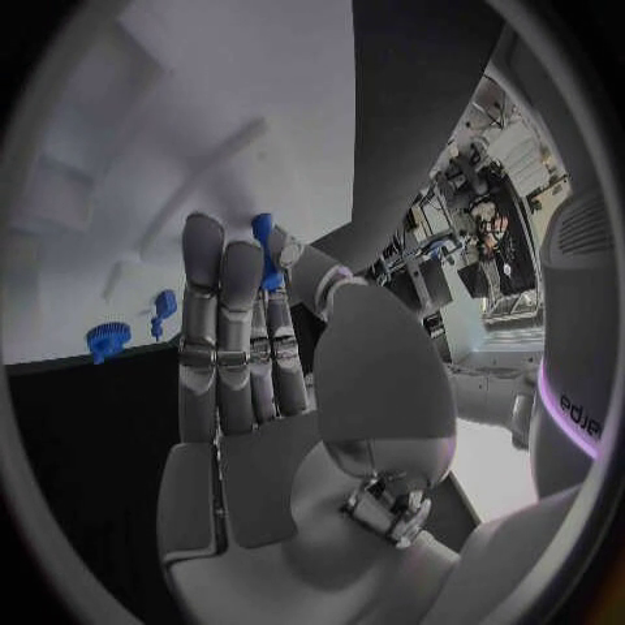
Operator: Can you estimate how far the spot at pixel (374, 211) is from the spot at pixel (378, 181)? [cm]
Robot: Just about 6.5 cm.
Operator: ok so the spot at pixel (354, 244) and the spot at pixel (378, 181), which one is further away from the camera in this shot
Robot: That would be the spot at pixel (354, 244).
Operator: what is distance of the spot at pixel (439, 294) to the camera
[cm]
Robot: I'd say 102.3 cm.
Operator: The spot at pixel (354, 244) from the spot at pixel (422, 255), distance? [cm]
Robot: ~113.8 cm
Operator: How far does the camera sit from the spot at pixel (240, 136)? [cm]
Robot: Somewhere near 6.5 cm.
Operator: Could you estimate how far the spot at pixel (179, 294) is from the camera? [cm]
Robot: Roughly 16.5 cm from the viewpoint.
